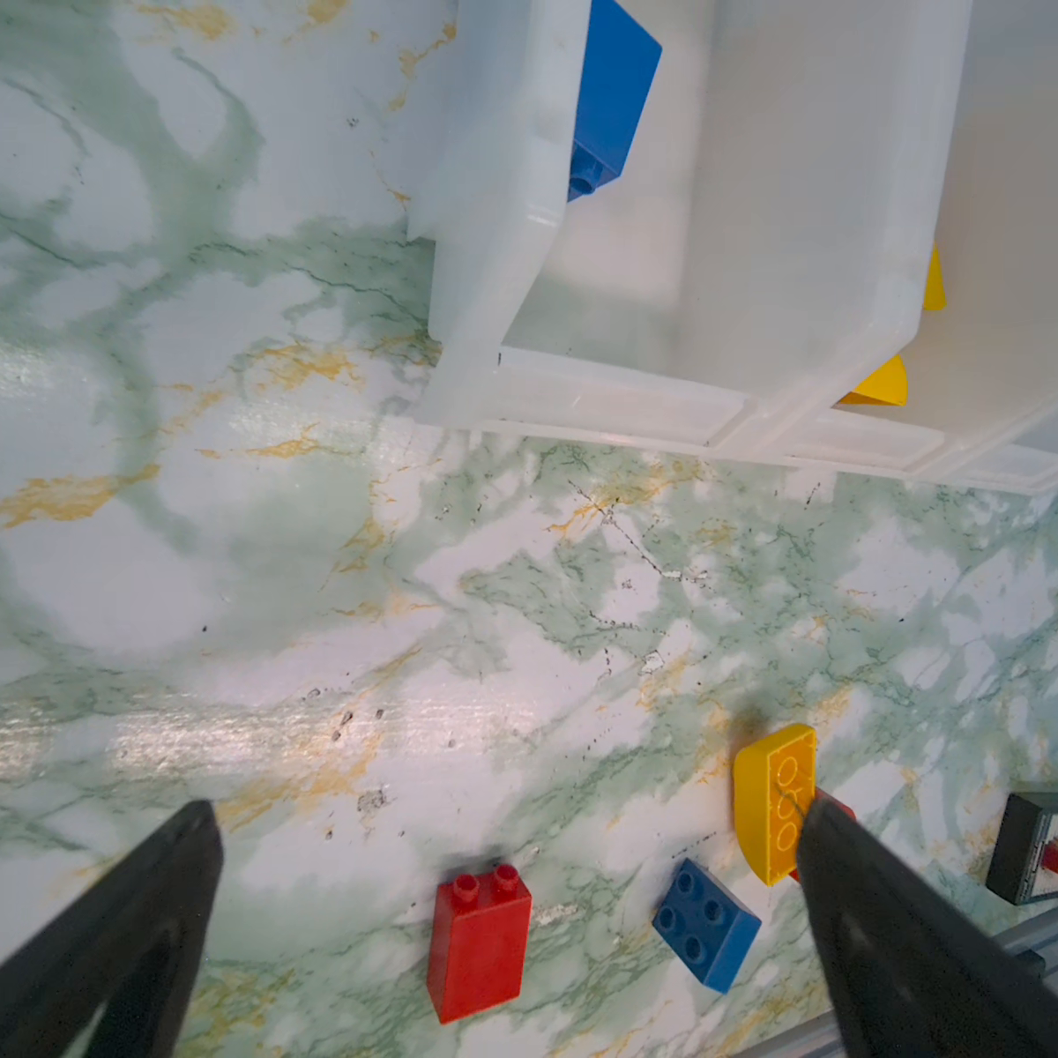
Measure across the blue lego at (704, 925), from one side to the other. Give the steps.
Physical span ≈ 3.2 cm
Edges: (678, 955), (731, 896)
Span in pixels = √((731 - 678)² + (955 - 896)²) = 79 px
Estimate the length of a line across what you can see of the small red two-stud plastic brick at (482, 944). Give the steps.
Physical span ≈ 3.6 cm
Edges: (432, 939), (526, 950)
Span in pixels = √((526 - 432)² + (950 - 939)²) = 95 px
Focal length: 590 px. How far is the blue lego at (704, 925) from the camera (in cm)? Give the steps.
Depth = focal length · physical span / span in pixels = 590 · 3.2 / 79 = 23.9 cm
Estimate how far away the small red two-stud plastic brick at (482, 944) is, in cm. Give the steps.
Depth = focal length · physical span / span in pixels = 590 · 3.6 / 95 = 22.4 cm
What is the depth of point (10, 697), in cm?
15.1
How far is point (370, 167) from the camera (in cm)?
17.3
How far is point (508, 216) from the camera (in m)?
0.114
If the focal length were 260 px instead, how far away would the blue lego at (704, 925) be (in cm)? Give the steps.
Depth = focal length · physical span / span in pixels = 260 · 3.2 / 79 = 10.5 cm
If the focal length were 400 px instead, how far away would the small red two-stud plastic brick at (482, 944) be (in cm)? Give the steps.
Depth = focal length · physical span / span in pixels = 400 · 3.6 / 95 = 15.2 cm
